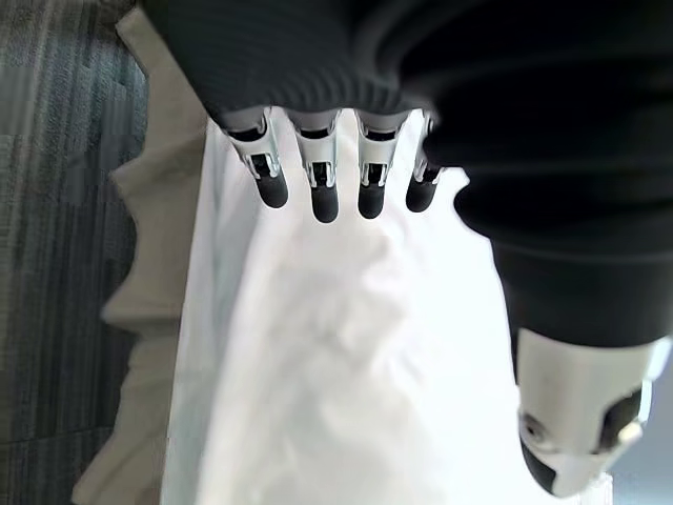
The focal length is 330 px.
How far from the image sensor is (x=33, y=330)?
505mm

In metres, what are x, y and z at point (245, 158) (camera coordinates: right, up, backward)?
(-0.039, 0.045, -0.130)

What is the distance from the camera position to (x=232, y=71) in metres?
0.068

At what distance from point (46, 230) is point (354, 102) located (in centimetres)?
67.9

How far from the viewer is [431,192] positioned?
15.4cm

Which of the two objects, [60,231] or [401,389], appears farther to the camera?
[60,231]

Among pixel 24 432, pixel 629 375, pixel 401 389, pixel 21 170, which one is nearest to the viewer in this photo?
pixel 629 375

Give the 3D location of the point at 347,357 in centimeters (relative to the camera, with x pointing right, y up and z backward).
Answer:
(0.2, -5.7, -21.8)

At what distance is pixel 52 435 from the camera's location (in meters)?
0.501

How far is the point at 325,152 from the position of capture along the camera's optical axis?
0.134 m

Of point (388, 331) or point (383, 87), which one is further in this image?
point (388, 331)

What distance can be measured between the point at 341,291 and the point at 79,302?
1.838ft

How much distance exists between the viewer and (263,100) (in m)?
0.076

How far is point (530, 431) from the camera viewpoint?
75 mm

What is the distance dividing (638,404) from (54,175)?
0.774 metres

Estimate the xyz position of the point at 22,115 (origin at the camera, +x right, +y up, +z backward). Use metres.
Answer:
(-0.539, 0.262, -0.546)

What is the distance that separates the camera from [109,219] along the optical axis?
62.6 centimetres

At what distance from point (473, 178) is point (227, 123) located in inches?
3.01

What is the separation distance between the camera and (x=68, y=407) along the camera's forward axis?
52.4 centimetres

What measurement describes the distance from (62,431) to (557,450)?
2.260ft

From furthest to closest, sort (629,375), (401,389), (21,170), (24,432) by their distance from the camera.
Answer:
(21,170)
(24,432)
(401,389)
(629,375)

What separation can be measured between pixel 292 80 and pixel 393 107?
22mm
